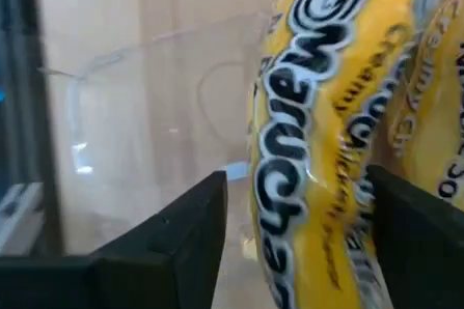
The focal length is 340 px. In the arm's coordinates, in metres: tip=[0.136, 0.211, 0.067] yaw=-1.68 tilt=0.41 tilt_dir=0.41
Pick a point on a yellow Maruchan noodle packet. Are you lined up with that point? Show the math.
Yellow Maruchan noodle packet: at (354, 8)
Going straight down, the gripper lands at: (293, 184)
Gap right in the image ~ 0.018 m
Gap up in the image ~ 0.049 m
Image right, in the arm's axes = (cos(yaw), sin(yaw)) = (cos(-1.68), sin(-1.68)) = (-0.109, -0.994)
Image up, in the arm's axes = (-sin(yaw), cos(yaw)) = (0.994, -0.109)
Move = gap right * image right + gap up * image up = 0.018 * (-0.109, -0.994) + 0.049 * (0.994, -0.109) = (0.047, -0.023) m
New position = tip + move = (0.136, 0.211) + (0.047, -0.023) = (0.183, 0.188) m
Length of the move = sqrt(0.047**2 + (-0.023)**2) = 0.052 m
Lined up (within 0.02 m)? 0.052 >= 0.02, so no
